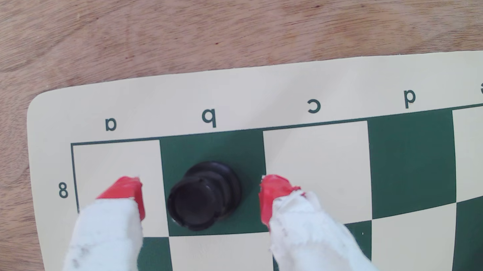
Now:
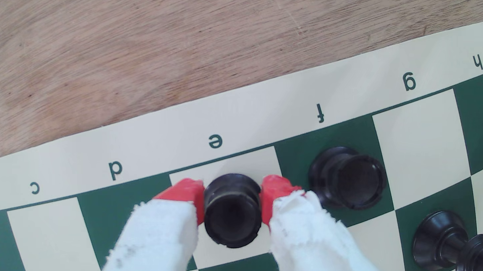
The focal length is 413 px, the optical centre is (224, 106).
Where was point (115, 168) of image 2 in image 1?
[409, 96]
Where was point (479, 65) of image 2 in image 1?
out of view
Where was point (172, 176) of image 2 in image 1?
[454, 112]
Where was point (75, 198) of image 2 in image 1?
[365, 122]
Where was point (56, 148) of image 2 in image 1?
[348, 66]
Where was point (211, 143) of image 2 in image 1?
[482, 89]
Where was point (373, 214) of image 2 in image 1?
out of view
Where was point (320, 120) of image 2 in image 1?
out of view
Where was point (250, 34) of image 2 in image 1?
out of view
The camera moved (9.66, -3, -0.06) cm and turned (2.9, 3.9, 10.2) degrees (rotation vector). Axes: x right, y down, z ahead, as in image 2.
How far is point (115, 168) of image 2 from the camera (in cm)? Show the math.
Same point in image 1: (409, 96)
Lens distortion: too large to triangulate
Estimated depth ≈ 14.3 cm
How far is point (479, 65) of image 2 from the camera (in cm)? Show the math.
Same point in image 1: out of view, so can't triangulate
Estimated depth ≈ 13.9 cm
